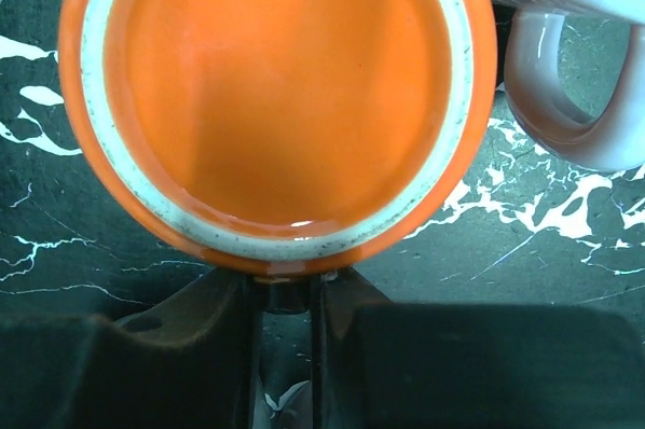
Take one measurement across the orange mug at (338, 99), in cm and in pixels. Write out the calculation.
True size ≈ 8.4 cm
Opposite edges: (64, 99), (492, 99)
Apparent size = 492 − 64 = 428 px
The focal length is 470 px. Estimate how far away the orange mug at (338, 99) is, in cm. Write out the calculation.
Distance = focal length × true size / apparent size = 470 × 8.4 / 428 = 9.2 cm
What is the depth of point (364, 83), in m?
0.096
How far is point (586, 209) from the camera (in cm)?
18.5
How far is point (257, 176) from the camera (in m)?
0.100
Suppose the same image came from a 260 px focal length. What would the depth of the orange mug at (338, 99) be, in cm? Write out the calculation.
Distance = focal length × true size / apparent size = 260 × 8.4 / 428 = 5.1 cm
